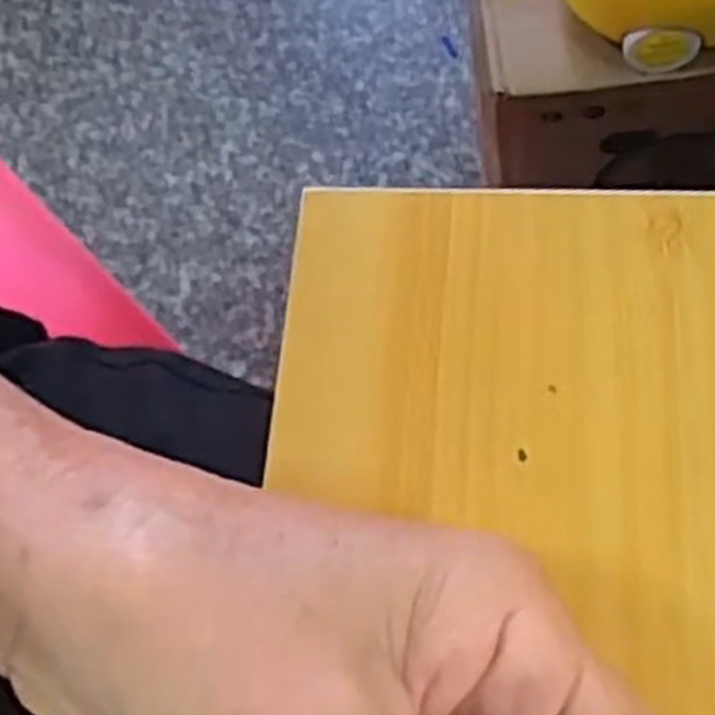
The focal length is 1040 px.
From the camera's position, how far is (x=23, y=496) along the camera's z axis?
189mm

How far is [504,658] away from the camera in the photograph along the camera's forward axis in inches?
6.97

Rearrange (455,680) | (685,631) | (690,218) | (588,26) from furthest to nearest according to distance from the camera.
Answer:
(588,26), (690,218), (685,631), (455,680)

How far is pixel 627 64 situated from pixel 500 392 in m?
0.36

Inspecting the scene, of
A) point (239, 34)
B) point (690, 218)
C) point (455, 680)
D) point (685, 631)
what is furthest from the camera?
point (239, 34)

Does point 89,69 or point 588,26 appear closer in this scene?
point 588,26

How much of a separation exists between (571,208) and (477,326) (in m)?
0.04

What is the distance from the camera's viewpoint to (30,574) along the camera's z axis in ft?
0.60

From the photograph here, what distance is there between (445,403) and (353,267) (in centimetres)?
4.4

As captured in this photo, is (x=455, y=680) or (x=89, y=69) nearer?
(x=455, y=680)

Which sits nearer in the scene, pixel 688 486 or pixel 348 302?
pixel 688 486

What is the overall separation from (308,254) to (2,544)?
10.9cm

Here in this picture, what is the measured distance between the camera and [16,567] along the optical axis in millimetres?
184

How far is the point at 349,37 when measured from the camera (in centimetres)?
91.5

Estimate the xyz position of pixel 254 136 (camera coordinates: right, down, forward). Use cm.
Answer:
(-8.5, -19.0, 90.3)

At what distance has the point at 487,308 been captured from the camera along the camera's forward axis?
254mm

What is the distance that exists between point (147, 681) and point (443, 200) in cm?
13.9

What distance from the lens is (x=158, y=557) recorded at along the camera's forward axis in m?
0.18

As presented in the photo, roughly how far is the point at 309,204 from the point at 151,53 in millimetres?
733

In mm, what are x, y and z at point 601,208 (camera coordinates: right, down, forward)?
(62, -38, 255)

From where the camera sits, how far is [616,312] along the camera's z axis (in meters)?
0.24

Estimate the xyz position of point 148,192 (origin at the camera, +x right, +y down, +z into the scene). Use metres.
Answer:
(-0.168, -0.139, 0.896)

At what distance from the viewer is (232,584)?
0.18 metres
